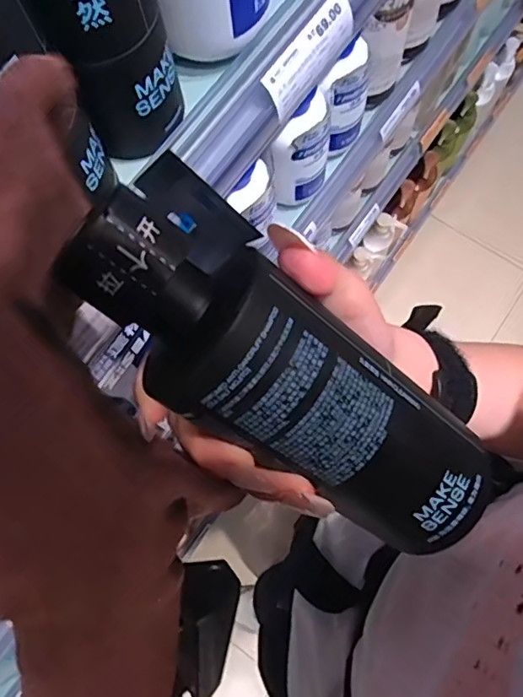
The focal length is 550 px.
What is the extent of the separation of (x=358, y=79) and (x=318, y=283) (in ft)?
1.395

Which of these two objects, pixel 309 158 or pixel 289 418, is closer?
pixel 289 418

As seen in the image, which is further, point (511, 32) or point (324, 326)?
point (511, 32)

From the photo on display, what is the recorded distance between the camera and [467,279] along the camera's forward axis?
5.418ft

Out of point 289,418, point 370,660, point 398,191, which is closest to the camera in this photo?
point 289,418

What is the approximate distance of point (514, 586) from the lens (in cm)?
22.8

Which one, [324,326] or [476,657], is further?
[476,657]

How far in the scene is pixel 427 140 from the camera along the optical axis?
1050 millimetres

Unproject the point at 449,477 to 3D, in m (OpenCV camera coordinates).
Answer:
(0.074, 0.051, 0.217)

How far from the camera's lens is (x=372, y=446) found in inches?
7.78

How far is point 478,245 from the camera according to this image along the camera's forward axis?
1.523 meters

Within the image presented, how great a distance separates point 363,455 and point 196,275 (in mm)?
87

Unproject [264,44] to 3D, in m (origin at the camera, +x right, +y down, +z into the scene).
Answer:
(0.002, -0.189, 0.340)

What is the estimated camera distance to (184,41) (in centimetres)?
31.2

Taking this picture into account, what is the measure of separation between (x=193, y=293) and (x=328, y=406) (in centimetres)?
6.0

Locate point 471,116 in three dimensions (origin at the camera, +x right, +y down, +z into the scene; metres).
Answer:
(0.463, -0.509, 1.206)

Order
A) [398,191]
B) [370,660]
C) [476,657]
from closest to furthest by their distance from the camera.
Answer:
[476,657]
[370,660]
[398,191]

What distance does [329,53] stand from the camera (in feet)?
1.229

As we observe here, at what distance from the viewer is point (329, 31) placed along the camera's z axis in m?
0.367

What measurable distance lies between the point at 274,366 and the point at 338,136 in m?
0.523

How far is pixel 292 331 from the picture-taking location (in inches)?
7.09

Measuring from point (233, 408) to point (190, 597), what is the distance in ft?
0.408

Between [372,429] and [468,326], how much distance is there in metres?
1.704
